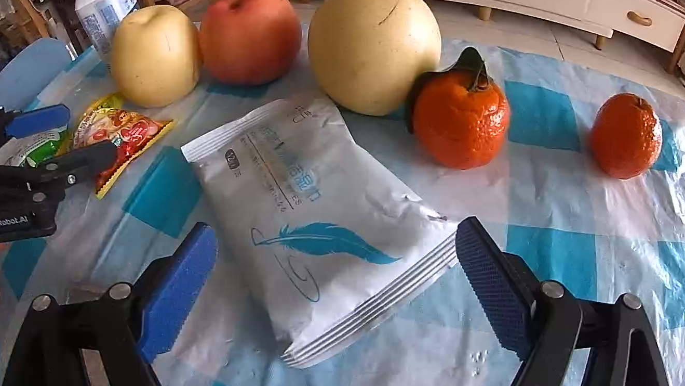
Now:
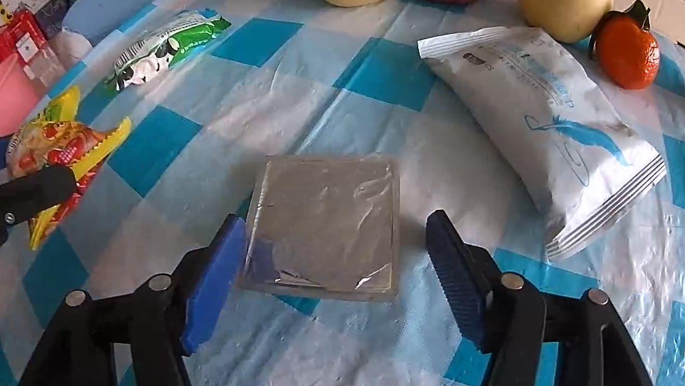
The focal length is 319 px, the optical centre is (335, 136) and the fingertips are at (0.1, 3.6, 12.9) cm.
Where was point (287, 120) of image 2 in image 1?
[89, 244]
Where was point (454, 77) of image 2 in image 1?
[206, 186]
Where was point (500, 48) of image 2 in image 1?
[257, 141]
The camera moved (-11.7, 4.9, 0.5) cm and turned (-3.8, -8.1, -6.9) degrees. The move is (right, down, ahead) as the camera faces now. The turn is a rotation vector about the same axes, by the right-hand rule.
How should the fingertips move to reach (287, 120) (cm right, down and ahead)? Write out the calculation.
In image 1: (89, 244)
Lens distortion: too large to triangulate
Estimated depth: about 17.3 cm
Right of the camera = (x - centre x) * depth / focal length = (287 - 335) * 17.3 / 319 = -2.6 cm
Down from the camera = (y - centre y) * depth / focal length = (120 - 136) * 17.3 / 319 = -0.9 cm
Offset = (right, down, depth) - fingertips = (-2.6, -0.9, 17.3) - (0.1, 3.6, 12.9) = (-2.7, -4.5, 4.4) cm
Between the fingers? no
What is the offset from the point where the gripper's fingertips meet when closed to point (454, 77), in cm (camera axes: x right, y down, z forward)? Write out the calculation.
In image 1: (206, 186)
Lens distortion: too large to triangulate
Estimated depth: about 16.2 cm
Right of the camera: about 6.4 cm
Down from the camera: about -3.2 cm
Offset = (right, down, depth) - fingertips = (6.4, -3.2, 16.2) - (0.1, 3.6, 12.9) = (6.3, -6.8, 3.3) cm
Between the fingers? no
